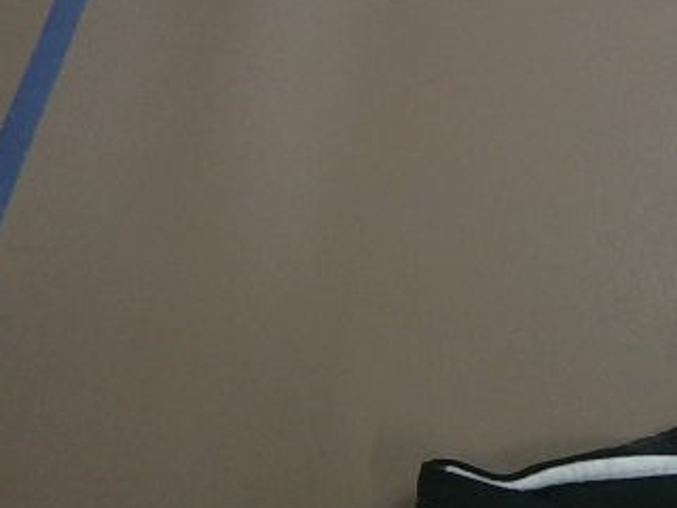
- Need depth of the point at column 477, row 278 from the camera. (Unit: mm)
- I'd say 295 millimetres.
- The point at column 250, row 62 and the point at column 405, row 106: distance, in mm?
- Just about 53 millimetres.
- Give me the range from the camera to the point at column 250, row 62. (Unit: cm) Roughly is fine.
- The depth is 33 centimetres.
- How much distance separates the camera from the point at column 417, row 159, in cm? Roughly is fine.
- 32 centimetres.
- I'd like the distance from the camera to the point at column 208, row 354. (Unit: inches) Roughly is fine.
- Looks like 11 inches.
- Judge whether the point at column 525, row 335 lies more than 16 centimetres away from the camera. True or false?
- True
